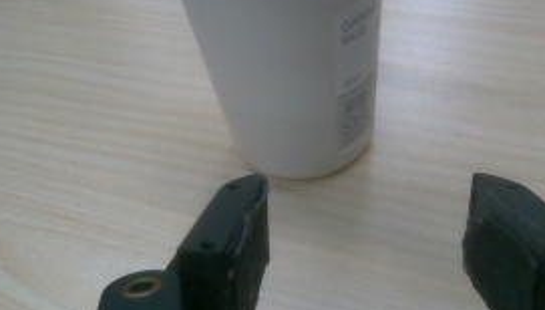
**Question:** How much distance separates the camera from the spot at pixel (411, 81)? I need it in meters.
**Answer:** 0.242 meters or so.

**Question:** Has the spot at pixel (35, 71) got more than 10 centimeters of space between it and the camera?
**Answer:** yes

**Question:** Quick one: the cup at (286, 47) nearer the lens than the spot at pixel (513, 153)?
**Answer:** yes

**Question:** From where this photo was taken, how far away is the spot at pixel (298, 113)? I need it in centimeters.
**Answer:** Around 17.0 centimeters.

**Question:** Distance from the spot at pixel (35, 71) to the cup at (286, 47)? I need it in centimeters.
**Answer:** roughly 21.8 centimeters

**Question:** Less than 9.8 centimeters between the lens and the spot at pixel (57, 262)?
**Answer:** no

